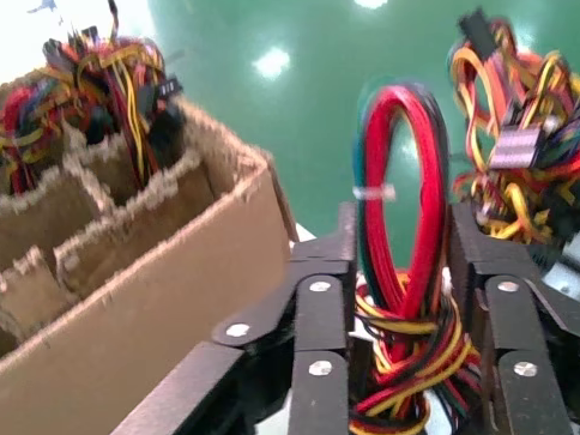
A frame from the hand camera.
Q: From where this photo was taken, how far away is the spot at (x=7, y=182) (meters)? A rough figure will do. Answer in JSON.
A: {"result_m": 0.50}
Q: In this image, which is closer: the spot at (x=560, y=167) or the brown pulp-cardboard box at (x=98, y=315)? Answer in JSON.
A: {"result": "spot at (x=560, y=167)"}
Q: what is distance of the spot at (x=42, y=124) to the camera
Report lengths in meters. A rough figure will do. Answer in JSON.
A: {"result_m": 0.48}
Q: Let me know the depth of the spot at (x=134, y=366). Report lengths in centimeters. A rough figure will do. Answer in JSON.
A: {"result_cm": 40}
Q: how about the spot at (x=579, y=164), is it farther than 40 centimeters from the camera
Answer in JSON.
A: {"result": false}
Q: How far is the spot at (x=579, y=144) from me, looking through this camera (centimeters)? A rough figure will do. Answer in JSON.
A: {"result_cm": 19}
